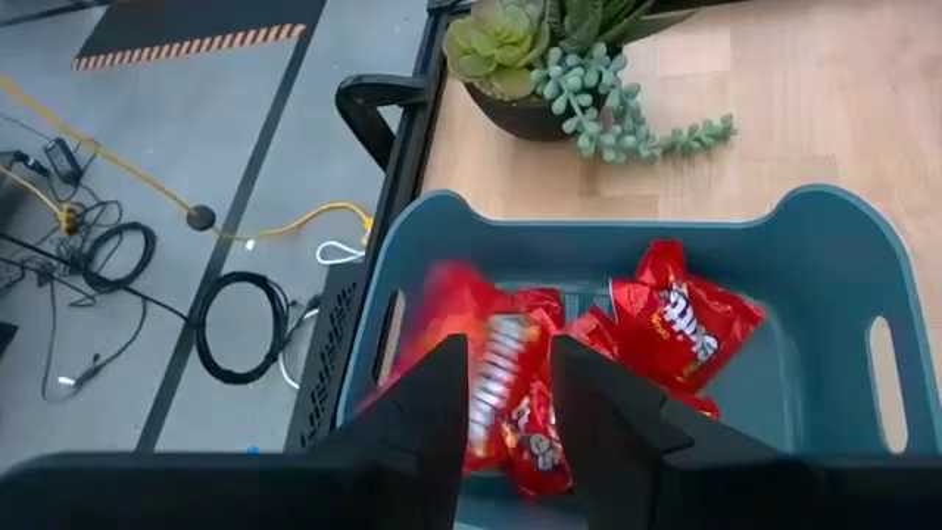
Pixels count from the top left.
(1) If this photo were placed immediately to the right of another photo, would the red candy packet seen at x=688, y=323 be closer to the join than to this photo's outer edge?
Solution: no
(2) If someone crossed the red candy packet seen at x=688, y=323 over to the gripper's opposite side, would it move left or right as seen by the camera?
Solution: left
